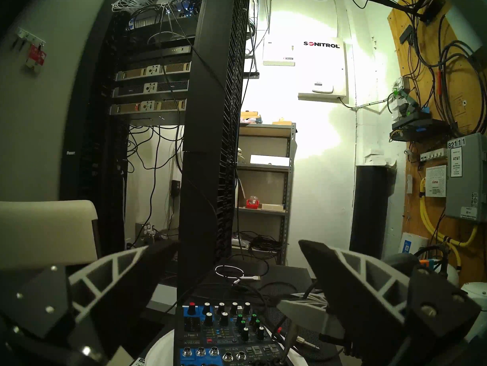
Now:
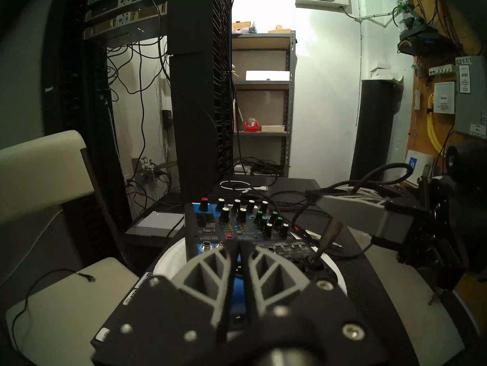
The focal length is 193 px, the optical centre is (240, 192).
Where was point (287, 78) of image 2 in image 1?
[287, 164]
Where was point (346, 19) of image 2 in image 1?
[343, 109]
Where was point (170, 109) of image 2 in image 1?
[179, 180]
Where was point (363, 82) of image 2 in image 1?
[358, 167]
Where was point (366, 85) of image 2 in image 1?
[361, 170]
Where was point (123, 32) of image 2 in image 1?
[146, 117]
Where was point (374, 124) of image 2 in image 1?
[369, 207]
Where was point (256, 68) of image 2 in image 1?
[260, 152]
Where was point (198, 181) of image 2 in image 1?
[195, 262]
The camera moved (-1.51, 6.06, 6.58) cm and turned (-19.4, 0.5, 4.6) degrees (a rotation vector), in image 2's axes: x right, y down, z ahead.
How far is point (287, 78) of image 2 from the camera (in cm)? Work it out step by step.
Match in image 1: (287, 164)
Lens distortion: small
Corrected for the turn = (287, 164) rotated by (19.4, -0.5, -4.6) degrees = (285, 87)
Parallax in y = 87 - 78 = 9 px, too small to triangulate
Depth by eye ~ 138.0 cm
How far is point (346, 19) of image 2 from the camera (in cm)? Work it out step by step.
Match in image 1: (343, 109)
Lens distortion: too large to triangulate
Depth by eye ~ 138.0 cm
